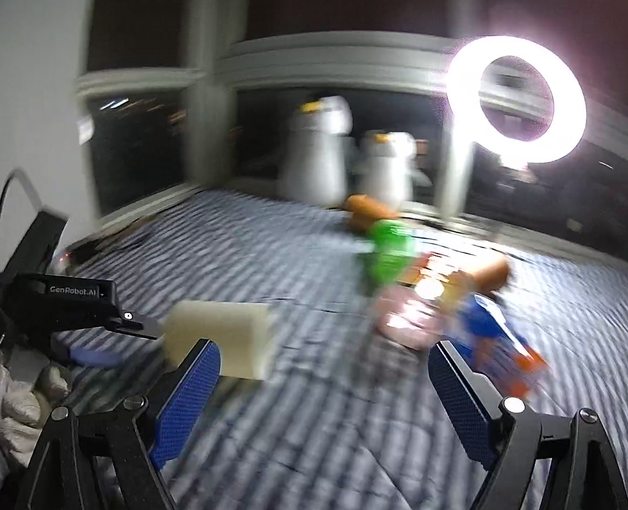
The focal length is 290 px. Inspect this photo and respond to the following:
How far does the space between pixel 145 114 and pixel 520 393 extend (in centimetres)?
97.0

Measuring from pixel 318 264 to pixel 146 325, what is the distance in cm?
30.5

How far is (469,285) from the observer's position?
0.34 meters

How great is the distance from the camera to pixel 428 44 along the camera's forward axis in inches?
20.23

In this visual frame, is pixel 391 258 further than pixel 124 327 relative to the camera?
Yes

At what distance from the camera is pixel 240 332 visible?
0.24m

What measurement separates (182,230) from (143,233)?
0.327 ft

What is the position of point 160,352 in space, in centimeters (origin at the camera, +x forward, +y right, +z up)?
(29.4, -18.0, -11.2)

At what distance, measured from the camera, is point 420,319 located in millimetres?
318

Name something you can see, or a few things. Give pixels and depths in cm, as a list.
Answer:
- cup (222, 337): 24.2 cm

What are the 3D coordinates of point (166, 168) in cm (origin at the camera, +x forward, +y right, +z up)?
(80.4, -46.1, 27.1)

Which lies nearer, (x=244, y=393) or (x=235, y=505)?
(x=235, y=505)

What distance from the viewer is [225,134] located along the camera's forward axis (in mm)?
867

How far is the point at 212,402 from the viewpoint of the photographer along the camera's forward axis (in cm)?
24.5

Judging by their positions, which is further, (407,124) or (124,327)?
(407,124)

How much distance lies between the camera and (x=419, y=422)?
0.23 metres

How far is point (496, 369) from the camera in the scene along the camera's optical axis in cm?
22.7

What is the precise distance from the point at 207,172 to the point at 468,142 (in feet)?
2.59
